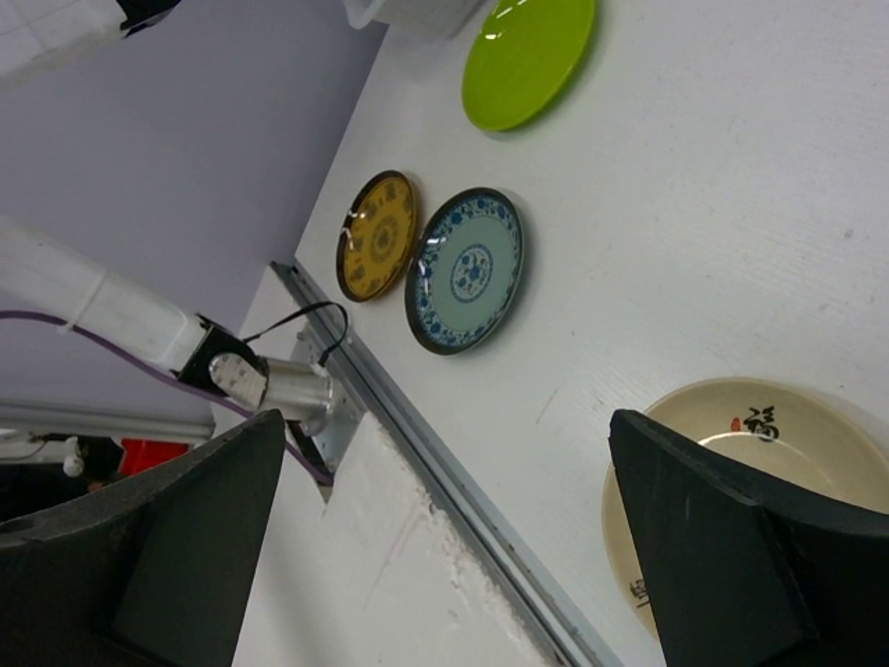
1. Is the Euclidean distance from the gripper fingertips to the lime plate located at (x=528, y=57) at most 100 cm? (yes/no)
yes
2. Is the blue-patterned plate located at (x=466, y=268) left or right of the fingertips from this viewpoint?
right
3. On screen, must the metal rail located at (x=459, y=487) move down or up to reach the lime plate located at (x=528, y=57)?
up
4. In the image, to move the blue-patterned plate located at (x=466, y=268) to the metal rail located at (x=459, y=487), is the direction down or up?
down
